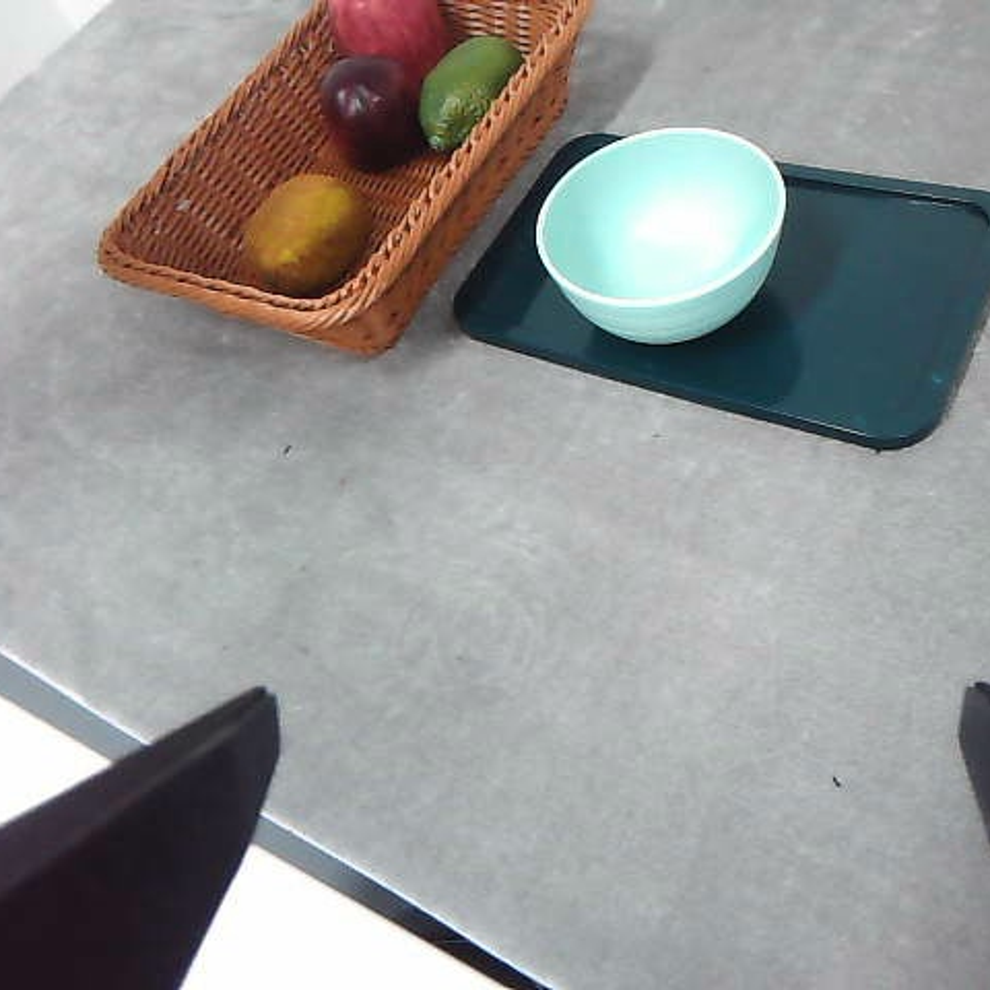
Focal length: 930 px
the mint-green bowl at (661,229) sideways distance from gripper = right by 2 centimeters
the dark rectangular tray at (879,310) horizontal side vs hand = right
the golden oval fruit separation from fingertips = 44 centimeters
the mint-green bowl approach-axis distance ahead of gripper = 41 centimeters
